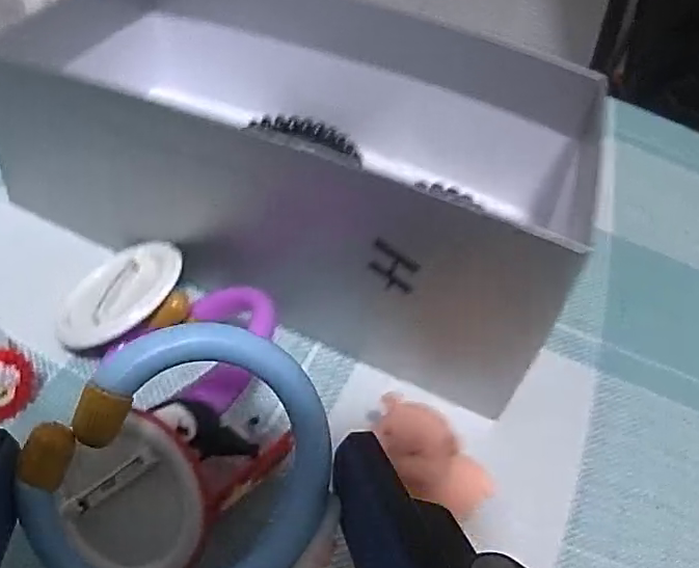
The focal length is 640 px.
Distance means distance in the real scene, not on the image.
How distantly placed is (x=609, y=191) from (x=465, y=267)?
0.148 m

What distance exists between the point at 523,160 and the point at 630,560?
0.137 m

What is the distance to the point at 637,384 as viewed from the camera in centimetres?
18.9

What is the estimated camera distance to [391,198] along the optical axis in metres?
0.140

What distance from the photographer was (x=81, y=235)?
19.7 cm

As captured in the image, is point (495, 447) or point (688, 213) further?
point (688, 213)

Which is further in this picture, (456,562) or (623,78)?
(623,78)

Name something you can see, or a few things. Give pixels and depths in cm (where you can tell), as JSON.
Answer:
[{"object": "white round badge", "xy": [122, 282], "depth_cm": 16.9}, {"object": "purple ring", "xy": [239, 305]}, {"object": "blue bangle", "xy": [213, 469]}, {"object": "grey box", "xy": [374, 220], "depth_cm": 14.6}]

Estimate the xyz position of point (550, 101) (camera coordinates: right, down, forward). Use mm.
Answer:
(71, -60, 206)

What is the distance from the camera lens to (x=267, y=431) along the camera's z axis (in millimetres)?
161

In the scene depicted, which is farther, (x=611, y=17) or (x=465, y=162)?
(x=611, y=17)

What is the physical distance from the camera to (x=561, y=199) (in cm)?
20.0

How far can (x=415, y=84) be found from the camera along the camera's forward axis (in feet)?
0.730

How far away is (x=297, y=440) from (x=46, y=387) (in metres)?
0.085

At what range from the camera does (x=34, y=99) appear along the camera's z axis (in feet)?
0.537

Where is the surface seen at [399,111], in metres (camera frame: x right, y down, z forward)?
(0.020, -0.063, 0.231)

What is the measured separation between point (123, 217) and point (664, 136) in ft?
0.881

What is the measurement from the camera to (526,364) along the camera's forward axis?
0.156m
